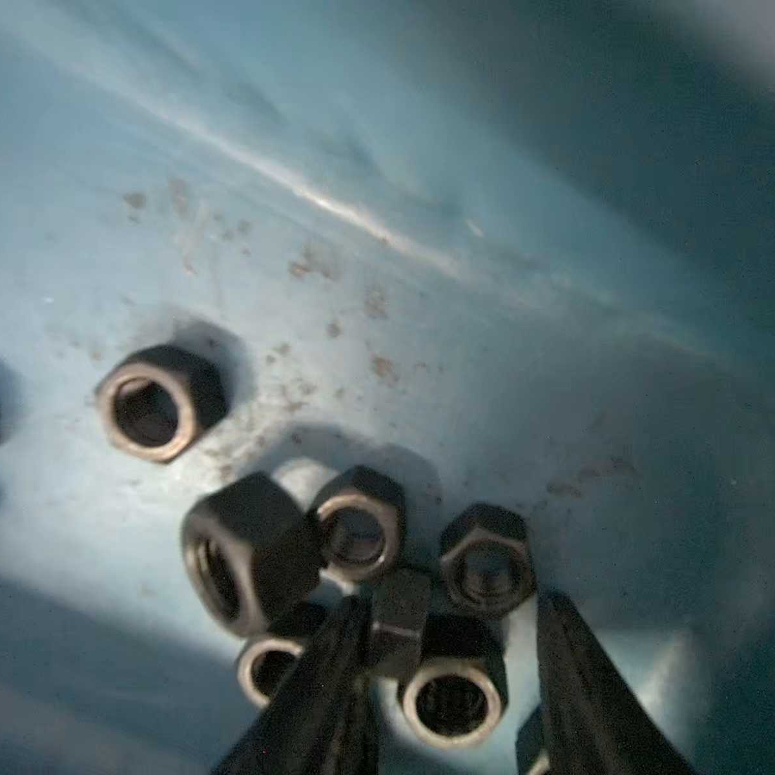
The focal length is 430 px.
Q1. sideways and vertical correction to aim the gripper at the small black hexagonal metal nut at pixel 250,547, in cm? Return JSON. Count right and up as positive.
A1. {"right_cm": -3.3, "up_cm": 3.3}

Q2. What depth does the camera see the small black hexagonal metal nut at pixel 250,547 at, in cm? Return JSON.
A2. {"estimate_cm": 7.1}

